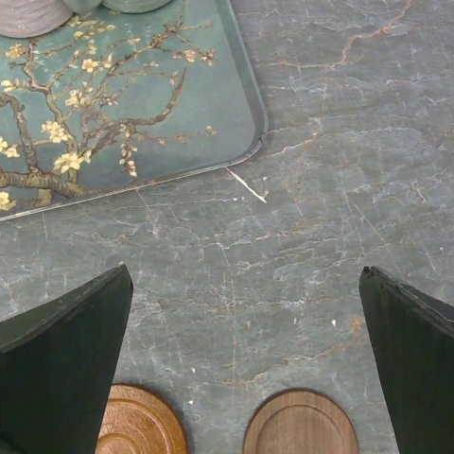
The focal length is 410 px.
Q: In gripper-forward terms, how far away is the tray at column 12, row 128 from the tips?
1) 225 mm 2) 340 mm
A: 1
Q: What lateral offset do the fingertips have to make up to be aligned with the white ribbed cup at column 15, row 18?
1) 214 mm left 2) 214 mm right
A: 1
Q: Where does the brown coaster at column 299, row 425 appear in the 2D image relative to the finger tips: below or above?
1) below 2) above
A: 1
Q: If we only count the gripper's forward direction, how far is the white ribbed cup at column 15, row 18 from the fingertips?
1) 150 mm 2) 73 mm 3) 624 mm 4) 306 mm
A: 4
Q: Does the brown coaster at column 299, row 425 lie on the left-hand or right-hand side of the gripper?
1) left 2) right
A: 2
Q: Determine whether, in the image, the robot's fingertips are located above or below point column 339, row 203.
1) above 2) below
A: 2
